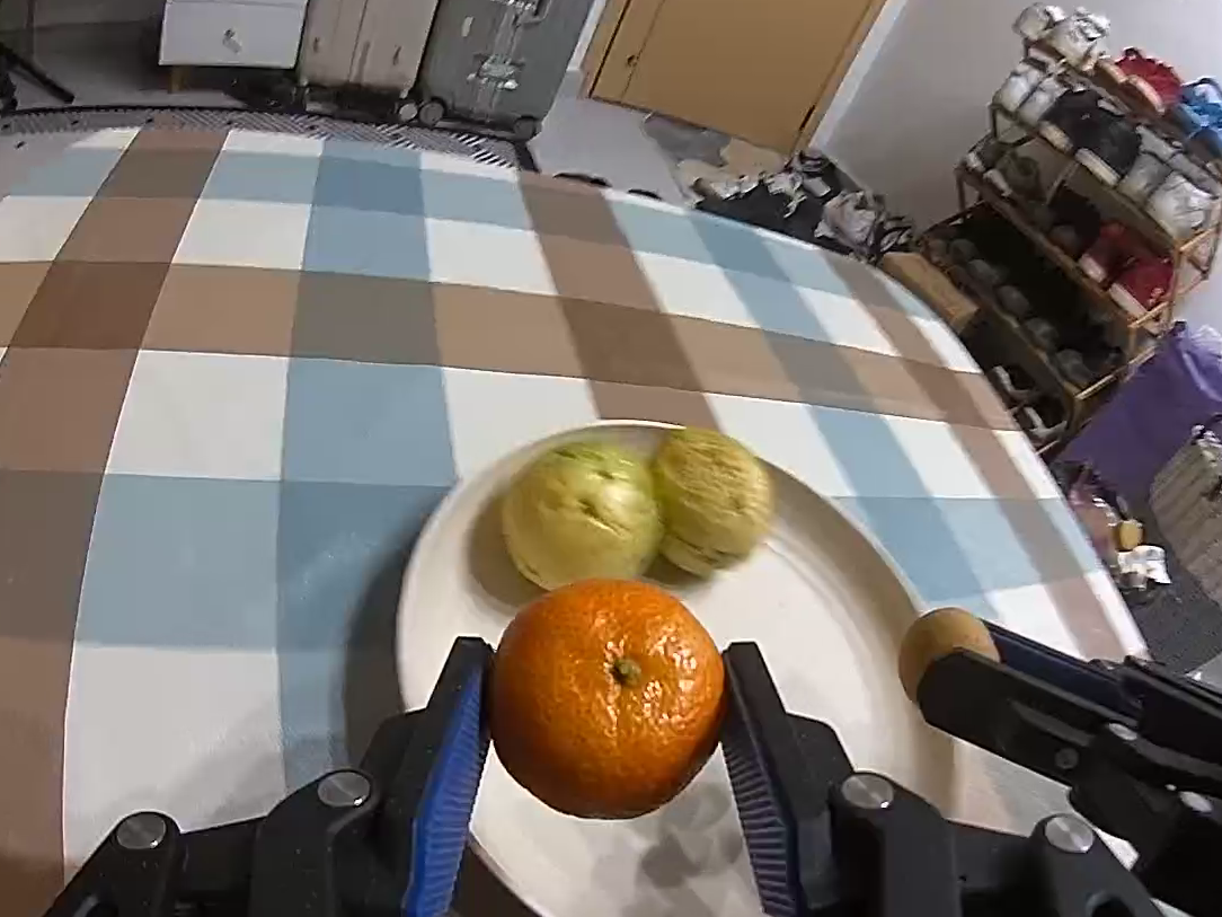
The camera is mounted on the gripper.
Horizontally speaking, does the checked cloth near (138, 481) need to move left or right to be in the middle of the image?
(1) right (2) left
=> 1
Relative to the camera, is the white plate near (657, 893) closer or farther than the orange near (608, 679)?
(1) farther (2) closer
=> 1
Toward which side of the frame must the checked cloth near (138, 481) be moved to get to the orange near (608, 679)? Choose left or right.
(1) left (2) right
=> 2
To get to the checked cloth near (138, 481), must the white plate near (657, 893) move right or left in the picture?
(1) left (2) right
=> 1
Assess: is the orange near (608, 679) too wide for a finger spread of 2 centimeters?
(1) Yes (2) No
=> 1
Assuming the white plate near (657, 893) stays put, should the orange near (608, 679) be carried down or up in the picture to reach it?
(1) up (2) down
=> 2
